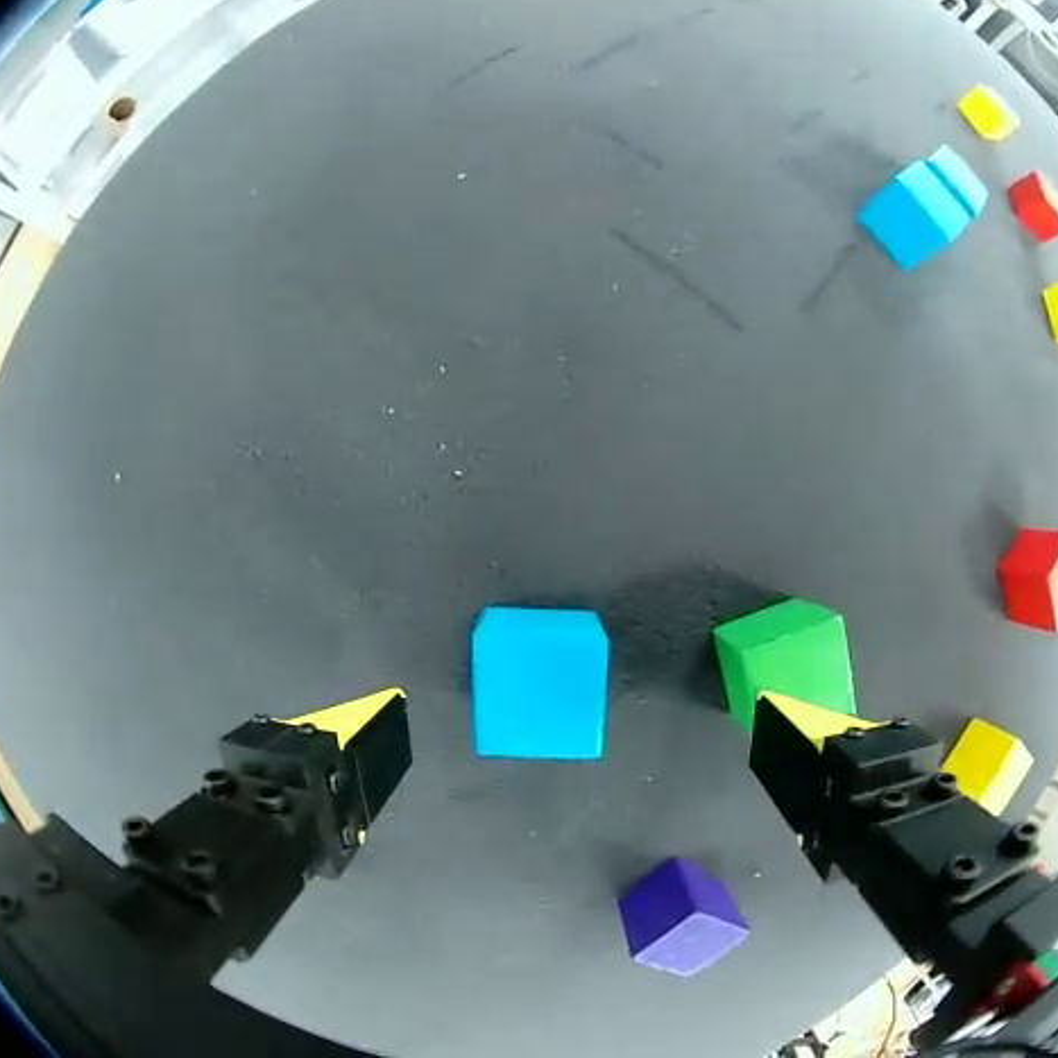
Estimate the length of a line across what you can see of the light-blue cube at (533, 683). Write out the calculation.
True span ~ 2.9 cm
Endpoints: (474, 683), (606, 683)
Span in pixels = 606 - 474 = 132 px
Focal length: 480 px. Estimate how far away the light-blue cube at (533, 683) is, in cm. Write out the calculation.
Distance from the camera = focal length * true span / span in pixels = 480 * 2.9 / 132 = 10.5 cm
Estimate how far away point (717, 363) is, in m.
0.133
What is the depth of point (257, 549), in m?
0.124
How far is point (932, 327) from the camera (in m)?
0.138
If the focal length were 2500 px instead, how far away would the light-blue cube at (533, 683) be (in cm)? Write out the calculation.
Distance from the camera = focal length * true span / span in pixels = 2500 * 2.9 / 132 = 54.9 cm
